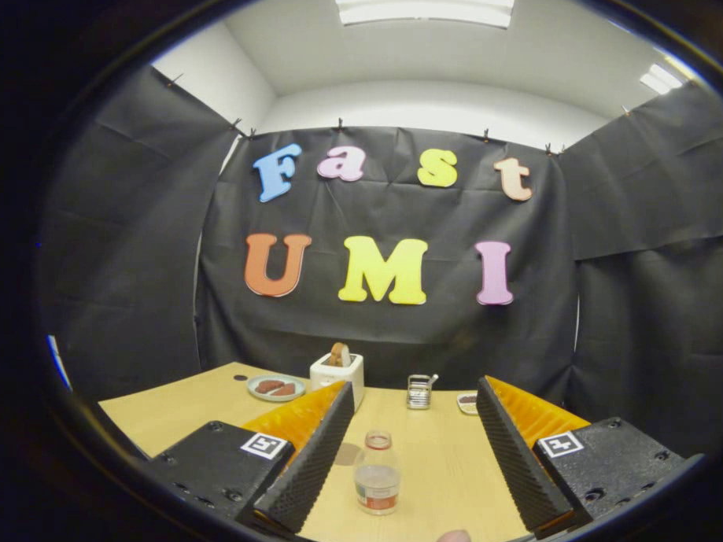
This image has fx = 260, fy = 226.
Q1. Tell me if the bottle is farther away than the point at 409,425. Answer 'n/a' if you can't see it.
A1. no

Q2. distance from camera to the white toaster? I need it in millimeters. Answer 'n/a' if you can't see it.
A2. 626

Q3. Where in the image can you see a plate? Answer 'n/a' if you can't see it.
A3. 275,387

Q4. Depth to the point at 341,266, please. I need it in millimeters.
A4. 1082

